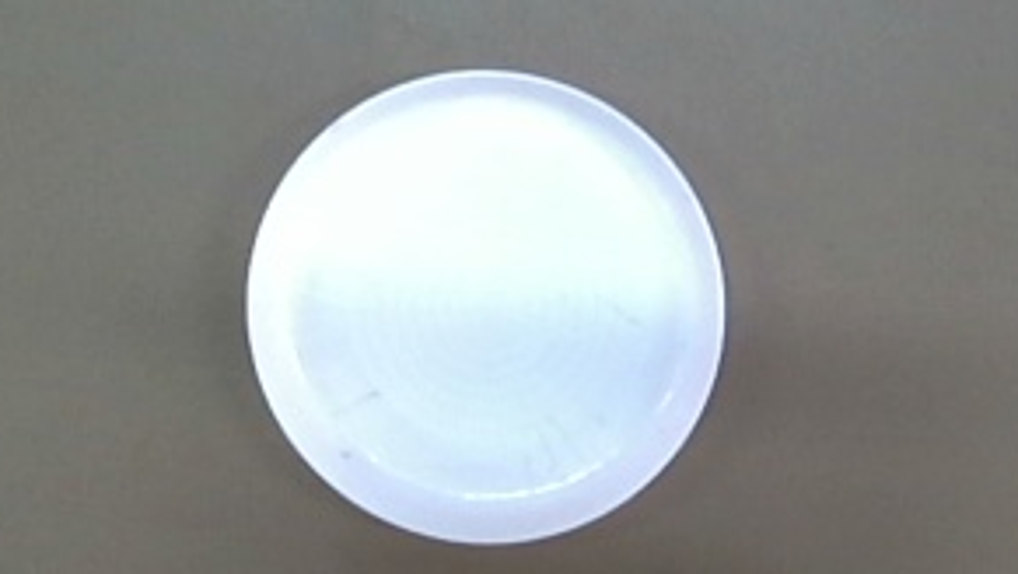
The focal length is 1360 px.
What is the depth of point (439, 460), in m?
0.554
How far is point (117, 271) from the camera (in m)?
0.539
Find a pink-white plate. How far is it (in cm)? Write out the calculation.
Pixel: (491, 306)
Edges: (246, 308), (725, 308)
Apparent size = 725 - 246 = 479 px
Real size ≈ 18.7 cm
Depth = focal length * real size / apparent size = 1360 * 18.7 / 479 = 53.1 cm
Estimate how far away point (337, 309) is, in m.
0.539
